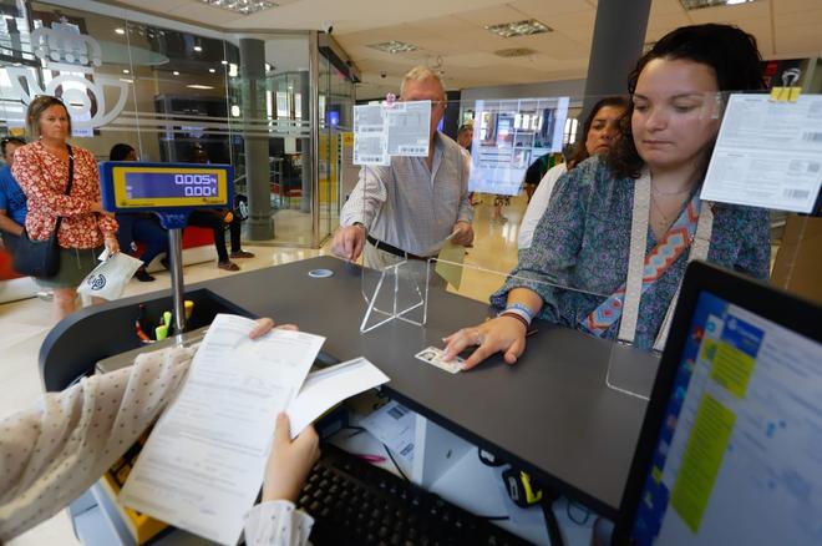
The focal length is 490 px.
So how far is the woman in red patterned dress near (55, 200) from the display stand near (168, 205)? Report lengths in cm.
170.6

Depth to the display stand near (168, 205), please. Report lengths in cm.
86.6

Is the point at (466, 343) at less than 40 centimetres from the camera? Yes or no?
no

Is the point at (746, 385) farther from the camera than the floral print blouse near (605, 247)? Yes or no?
no

